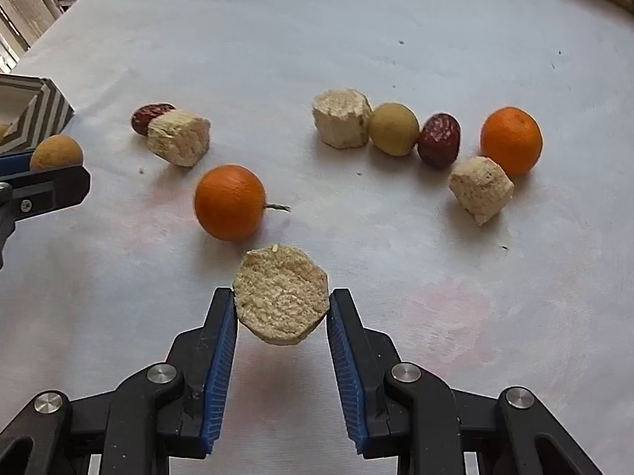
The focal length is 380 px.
Estimate how far from the lens the dark red fruit near 437,144 is. No need to be exact. Roughly 6 inches.
Could you estimate how far the orange near 510,132 is from the camera? No need to be exact. Looks like 6 inches.
For a 2.7 inches opening, is the pale round slice near 279,289 narrow enough? Yep.
What's the length of the vector from the orange near 510,132 to the pale round slice near 279,289? No need to be exact. About 5 inches, straight-line.
